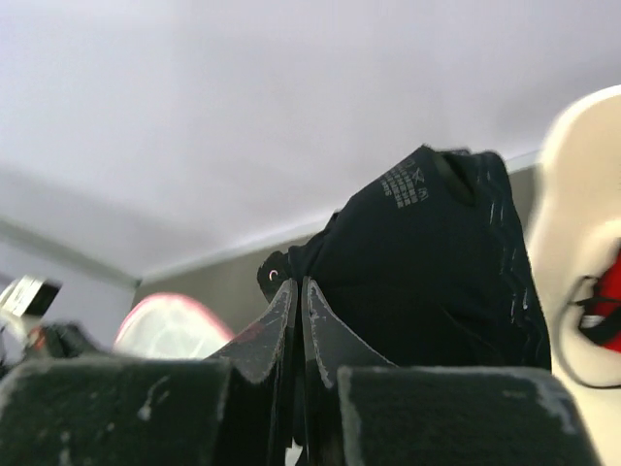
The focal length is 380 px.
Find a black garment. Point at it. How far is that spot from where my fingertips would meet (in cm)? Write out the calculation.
Where the fingertips would meet: pixel (300, 288), depth ~ 14.9 cm
Black garment: pixel (421, 266), depth ~ 17.0 cm
Forward = object depth - fingertip depth = 17.0 - 14.9 = 2.1 cm
Right of the fingertips ~ 5.3 cm
Down from the fingertips ~ -0.7 cm
Distance = sqrt(forward**2 + right**2 + down**2) = sqrt(2.1**2 + 5.3**2 + (-0.7)**2) = 5.7 cm
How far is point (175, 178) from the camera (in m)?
0.649
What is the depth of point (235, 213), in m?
0.725
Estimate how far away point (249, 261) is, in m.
0.763
